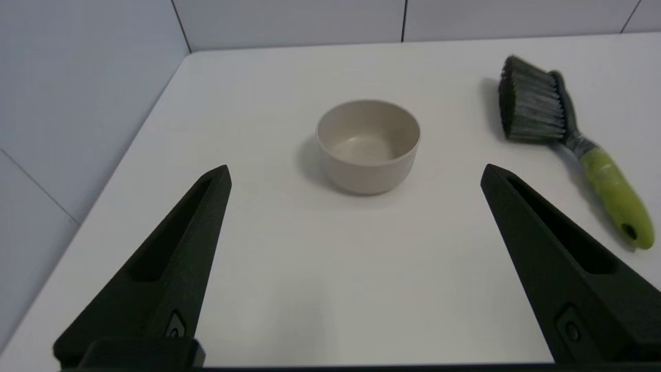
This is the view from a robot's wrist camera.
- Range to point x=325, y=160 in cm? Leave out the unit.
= 36.6
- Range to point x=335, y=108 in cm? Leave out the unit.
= 40.1
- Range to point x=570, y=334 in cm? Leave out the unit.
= 7.7
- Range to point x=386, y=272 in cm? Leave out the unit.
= 31.4
